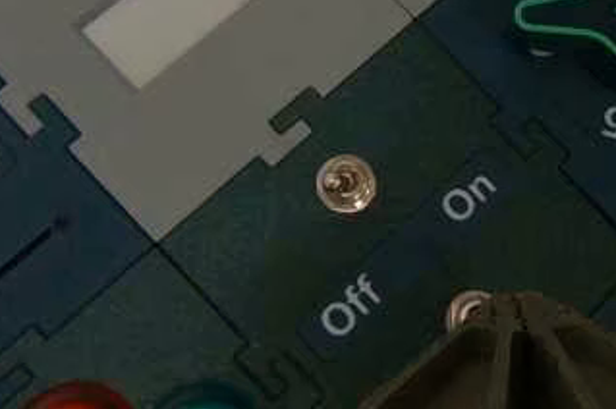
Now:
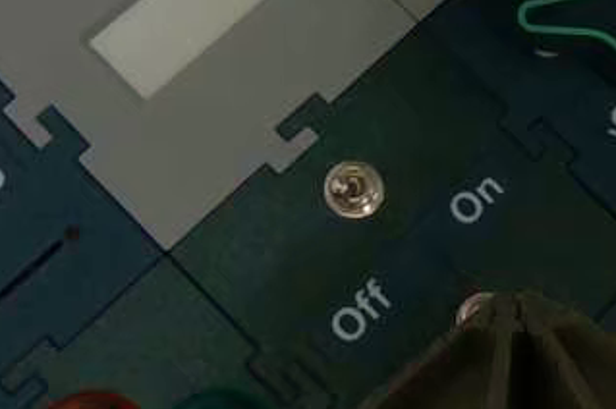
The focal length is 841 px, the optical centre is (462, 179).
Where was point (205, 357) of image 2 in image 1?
[193, 350]
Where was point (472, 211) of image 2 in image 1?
[464, 208]
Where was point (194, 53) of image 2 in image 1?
[188, 43]
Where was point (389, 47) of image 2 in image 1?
[384, 42]
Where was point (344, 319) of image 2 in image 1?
[334, 314]
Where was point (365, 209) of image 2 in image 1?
[357, 204]
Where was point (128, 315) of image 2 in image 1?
[116, 306]
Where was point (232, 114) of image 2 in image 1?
[225, 106]
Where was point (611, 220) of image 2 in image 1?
[602, 221]
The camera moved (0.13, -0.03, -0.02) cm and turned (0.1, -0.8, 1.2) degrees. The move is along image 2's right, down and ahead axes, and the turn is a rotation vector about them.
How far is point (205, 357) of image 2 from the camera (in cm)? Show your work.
In image 1: (193, 350)
Lens distortion: small
Without the rotation = (193, 350) rotated by (-0.1, 0.8, -1.2) degrees = (209, 356)
Parallax in x = 209 - 205 = 4 px, too small to triangulate
Depth by eye ≈ 23.1 cm
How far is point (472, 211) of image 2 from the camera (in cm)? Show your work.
In image 1: (464, 208)
Lens distortion: small
Without the rotation = (464, 208) rotated by (-0.1, 0.8, -1.2) degrees = (476, 209)
Parallax in x = 476 - 472 = 4 px, too small to triangulate
Depth by eye ≈ 24.8 cm
